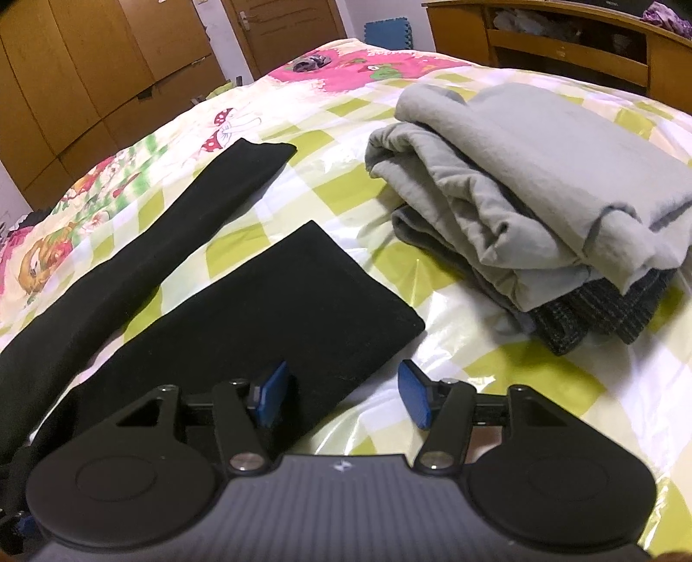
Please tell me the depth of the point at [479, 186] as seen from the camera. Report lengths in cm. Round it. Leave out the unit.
12
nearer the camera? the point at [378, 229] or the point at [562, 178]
point at [562, 178]
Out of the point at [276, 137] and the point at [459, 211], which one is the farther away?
point at [276, 137]
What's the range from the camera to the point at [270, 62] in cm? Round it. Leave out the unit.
212
